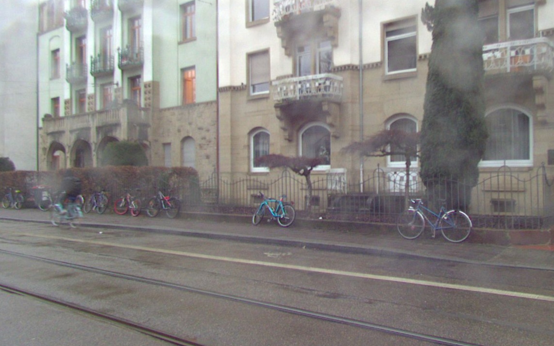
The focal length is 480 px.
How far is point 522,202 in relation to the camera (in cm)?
1500

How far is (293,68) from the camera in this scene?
21.2 m

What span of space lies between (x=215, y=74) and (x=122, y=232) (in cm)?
1205

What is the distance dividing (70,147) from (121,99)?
4355mm

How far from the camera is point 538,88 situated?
14.0m

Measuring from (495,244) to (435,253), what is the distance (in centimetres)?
174

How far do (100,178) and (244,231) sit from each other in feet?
33.4

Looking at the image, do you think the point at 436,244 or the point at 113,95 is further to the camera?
the point at 113,95

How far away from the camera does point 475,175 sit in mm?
11336

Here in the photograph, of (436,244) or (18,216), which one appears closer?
(436,244)

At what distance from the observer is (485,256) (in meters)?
9.30

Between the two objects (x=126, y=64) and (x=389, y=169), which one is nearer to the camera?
(x=389, y=169)

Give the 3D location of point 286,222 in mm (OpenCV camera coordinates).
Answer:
(294, 1391, 13940)

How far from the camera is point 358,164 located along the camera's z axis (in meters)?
19.4

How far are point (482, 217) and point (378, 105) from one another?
283 inches

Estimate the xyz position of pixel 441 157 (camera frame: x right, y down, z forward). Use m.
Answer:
(3.96, -0.35, 11.46)

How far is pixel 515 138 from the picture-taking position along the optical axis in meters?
15.8

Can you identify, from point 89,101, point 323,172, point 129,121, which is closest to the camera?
point 323,172

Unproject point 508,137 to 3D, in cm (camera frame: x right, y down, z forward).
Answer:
(782, -118, 1594)

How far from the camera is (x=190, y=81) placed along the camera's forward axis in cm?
2799

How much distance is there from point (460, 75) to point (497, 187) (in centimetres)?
581

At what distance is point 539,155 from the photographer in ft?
48.4

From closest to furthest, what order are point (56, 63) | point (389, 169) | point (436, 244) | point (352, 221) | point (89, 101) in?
1. point (436, 244)
2. point (352, 221)
3. point (389, 169)
4. point (89, 101)
5. point (56, 63)
